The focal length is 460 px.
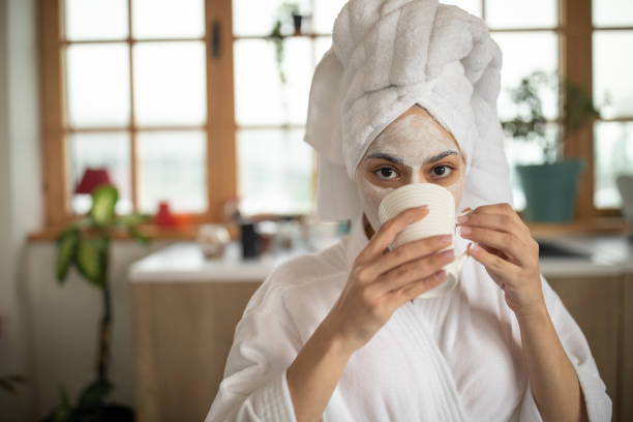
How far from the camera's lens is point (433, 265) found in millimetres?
569

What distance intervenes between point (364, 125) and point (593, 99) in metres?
2.11

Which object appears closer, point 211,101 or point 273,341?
point 273,341

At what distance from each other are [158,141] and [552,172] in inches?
78.2

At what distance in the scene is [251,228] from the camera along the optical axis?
1.88m

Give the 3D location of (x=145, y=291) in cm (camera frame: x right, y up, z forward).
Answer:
(-64, -30, 172)

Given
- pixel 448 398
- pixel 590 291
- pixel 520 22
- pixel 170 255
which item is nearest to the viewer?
pixel 448 398

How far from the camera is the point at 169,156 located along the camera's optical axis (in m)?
2.50

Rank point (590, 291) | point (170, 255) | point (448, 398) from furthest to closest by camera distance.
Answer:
point (170, 255), point (590, 291), point (448, 398)

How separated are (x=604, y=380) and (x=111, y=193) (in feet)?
7.06

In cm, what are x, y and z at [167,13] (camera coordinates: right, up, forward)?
(-79, 104, 243)

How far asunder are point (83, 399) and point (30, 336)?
60 cm

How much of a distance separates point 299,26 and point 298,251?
1.12 metres

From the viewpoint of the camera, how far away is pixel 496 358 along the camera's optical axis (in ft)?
2.54

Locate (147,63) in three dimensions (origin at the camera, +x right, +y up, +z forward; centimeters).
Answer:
(-90, 79, 245)

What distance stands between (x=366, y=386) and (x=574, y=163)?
1.79m

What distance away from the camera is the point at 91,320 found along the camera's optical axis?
2.41 metres

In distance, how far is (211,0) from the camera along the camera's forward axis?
7.82ft

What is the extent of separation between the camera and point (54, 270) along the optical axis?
238 cm

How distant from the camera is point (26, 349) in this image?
91.8 inches

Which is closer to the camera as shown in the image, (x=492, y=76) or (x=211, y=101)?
(x=492, y=76)

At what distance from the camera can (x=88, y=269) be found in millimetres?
2076

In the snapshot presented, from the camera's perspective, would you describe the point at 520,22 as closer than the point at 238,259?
No
